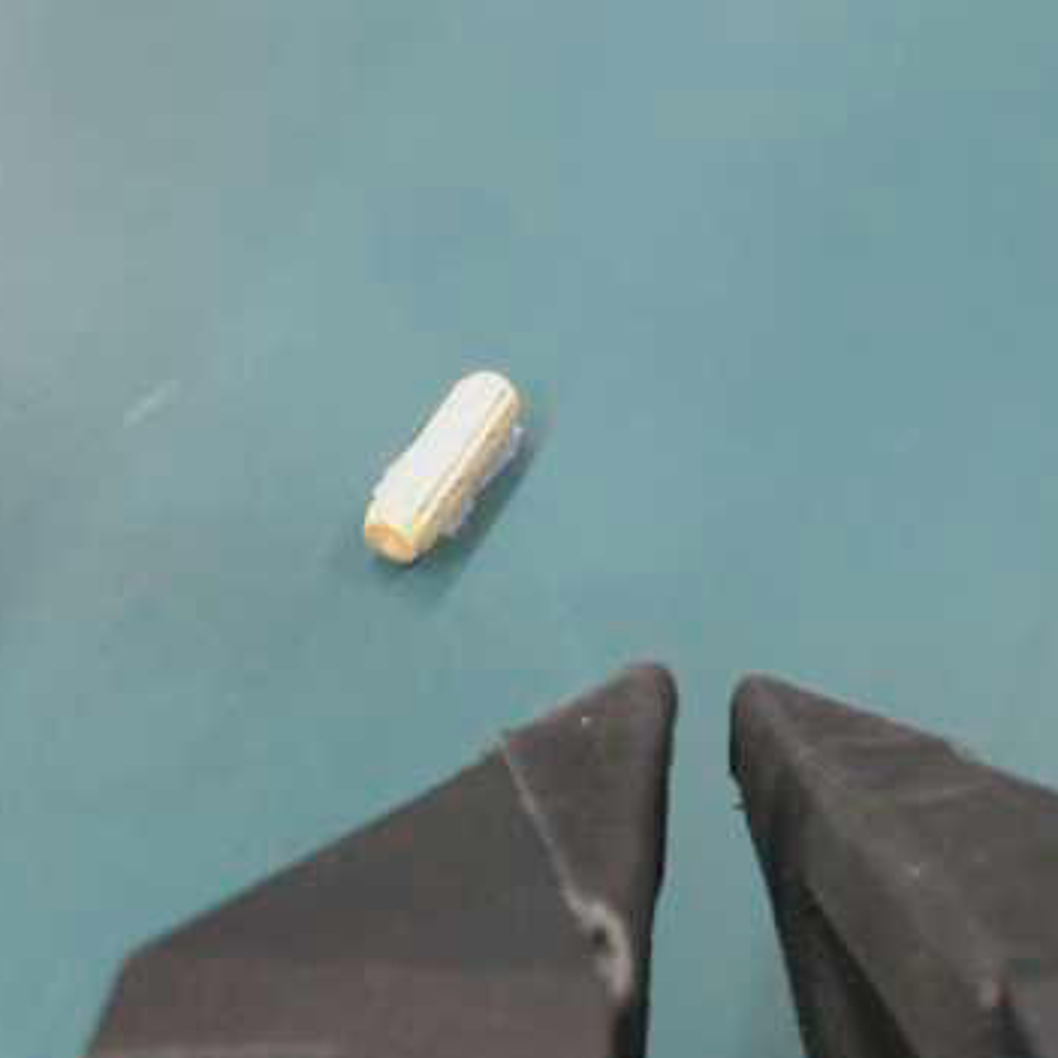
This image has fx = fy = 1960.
[request] The length of the rod at (441, 465) is what (mm)? Roughly is fine.
[reply] 25 mm.
[request] How broad is the rod at (441, 465) (mm)? Roughly is fine.
[reply] 11 mm.
